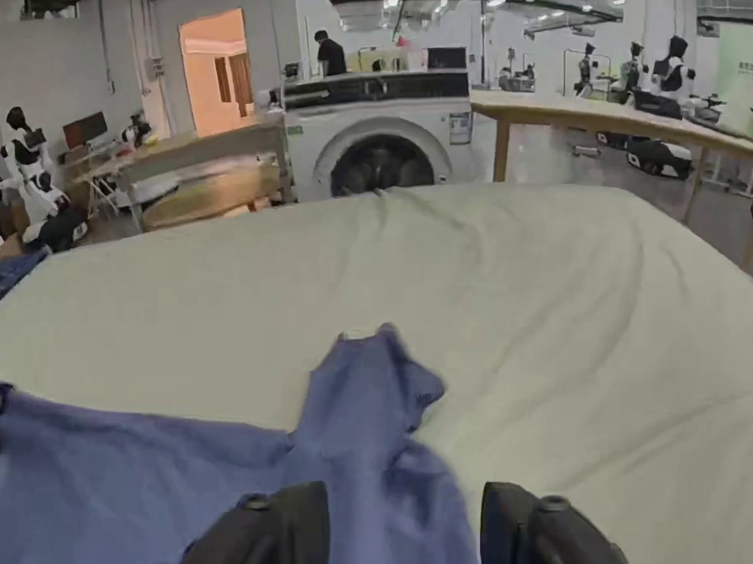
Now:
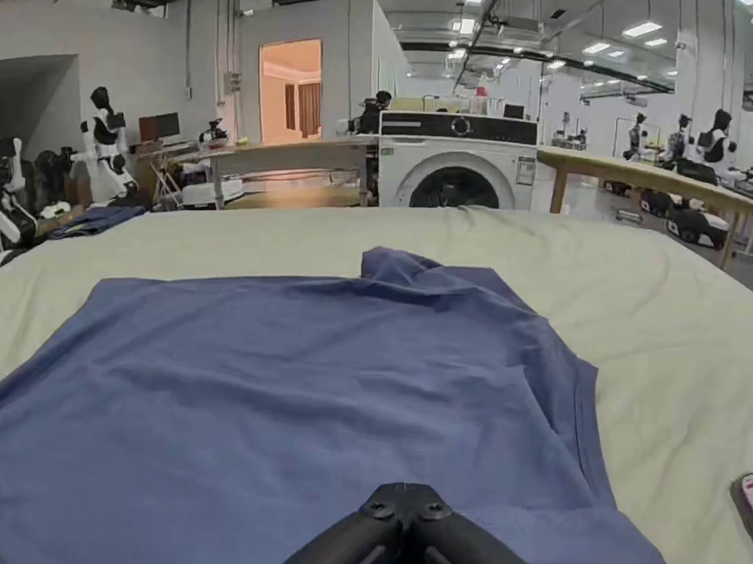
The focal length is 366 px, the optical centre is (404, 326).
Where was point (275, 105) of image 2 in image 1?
[205, 82]
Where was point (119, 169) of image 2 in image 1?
[46, 186]
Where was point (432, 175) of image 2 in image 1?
[353, 147]
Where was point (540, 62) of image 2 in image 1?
[480, 0]
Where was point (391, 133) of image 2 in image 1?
[298, 108]
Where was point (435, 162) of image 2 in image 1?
[353, 133]
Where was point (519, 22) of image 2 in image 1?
out of view
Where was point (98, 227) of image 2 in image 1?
out of view
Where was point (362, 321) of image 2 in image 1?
[198, 469]
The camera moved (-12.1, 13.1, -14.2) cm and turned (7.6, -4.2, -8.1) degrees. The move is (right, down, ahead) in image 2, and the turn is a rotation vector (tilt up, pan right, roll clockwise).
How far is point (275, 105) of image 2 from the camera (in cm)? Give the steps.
Same point in image 1: (205, 82)
Lens distortion: too large to triangulate
Depth by eye ~ 582.3 cm
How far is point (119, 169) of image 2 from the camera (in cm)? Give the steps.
Same point in image 1: (46, 186)
Lens distortion: too large to triangulate
Depth by eye ~ 274.7 cm
